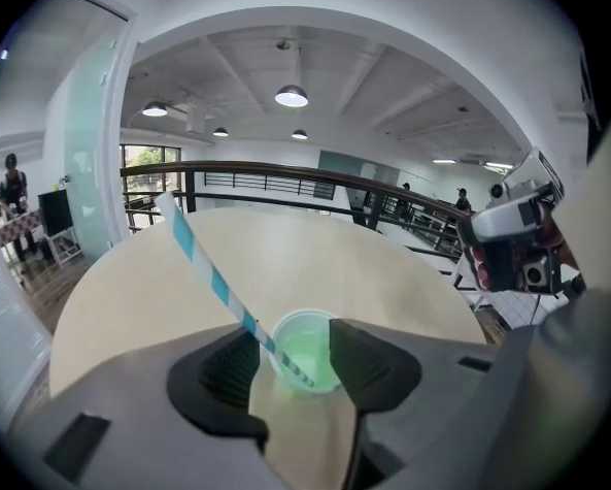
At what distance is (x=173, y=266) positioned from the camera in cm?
24.8

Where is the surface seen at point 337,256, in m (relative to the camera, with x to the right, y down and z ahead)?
(0.082, 0.029, 0.396)

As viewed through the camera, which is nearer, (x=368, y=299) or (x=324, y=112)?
(x=368, y=299)

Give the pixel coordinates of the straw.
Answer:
[210,270]

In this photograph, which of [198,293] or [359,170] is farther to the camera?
[359,170]

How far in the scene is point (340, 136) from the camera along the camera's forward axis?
5.587 m

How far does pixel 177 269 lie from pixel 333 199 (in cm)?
695.1

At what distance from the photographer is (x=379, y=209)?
999 millimetres

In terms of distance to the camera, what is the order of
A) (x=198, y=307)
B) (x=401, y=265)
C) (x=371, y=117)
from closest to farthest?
1. (x=198, y=307)
2. (x=401, y=265)
3. (x=371, y=117)

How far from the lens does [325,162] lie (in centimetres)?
623.1

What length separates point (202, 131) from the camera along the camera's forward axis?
10.363 ft

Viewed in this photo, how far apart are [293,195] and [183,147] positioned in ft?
15.785

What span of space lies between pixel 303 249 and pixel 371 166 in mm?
7494

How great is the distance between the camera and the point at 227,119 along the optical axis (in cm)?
487.8

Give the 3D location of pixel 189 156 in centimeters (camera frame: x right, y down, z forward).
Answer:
(-450.3, -352.6, 470.2)

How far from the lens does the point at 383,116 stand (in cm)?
409.2

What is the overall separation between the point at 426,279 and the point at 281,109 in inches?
275.68

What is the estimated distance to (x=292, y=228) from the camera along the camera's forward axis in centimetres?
54.7
